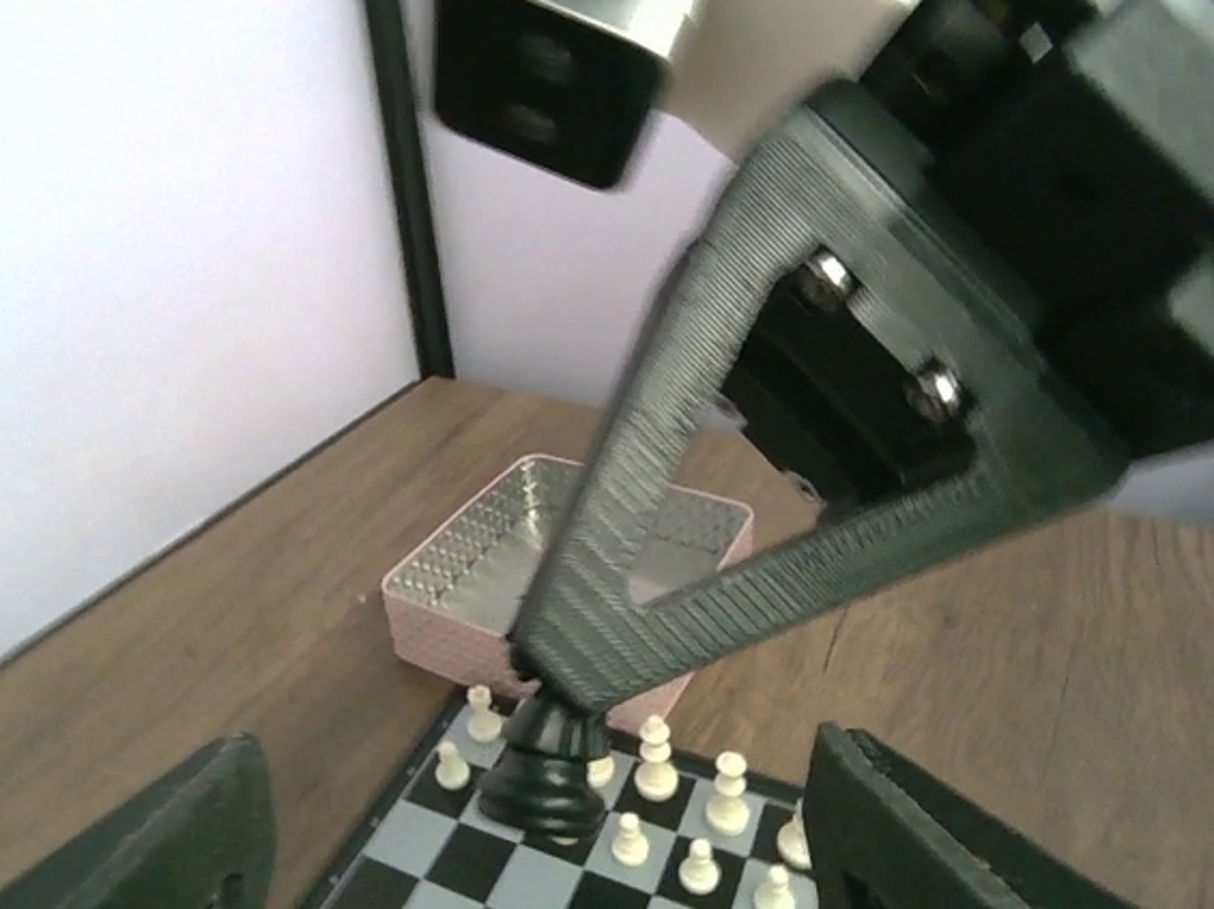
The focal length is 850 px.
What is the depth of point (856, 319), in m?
0.111
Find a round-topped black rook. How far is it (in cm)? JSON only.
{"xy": [538, 791], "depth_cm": 11.1}
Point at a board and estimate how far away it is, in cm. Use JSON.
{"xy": [437, 895], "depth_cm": 35.7}
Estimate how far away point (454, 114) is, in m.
0.147
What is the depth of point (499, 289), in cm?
83.1
